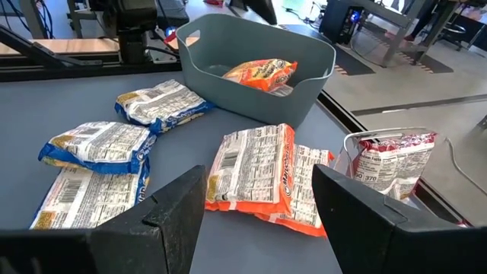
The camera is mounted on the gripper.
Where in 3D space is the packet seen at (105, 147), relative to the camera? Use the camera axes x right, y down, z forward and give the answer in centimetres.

-15.4, 1.4, 27.9

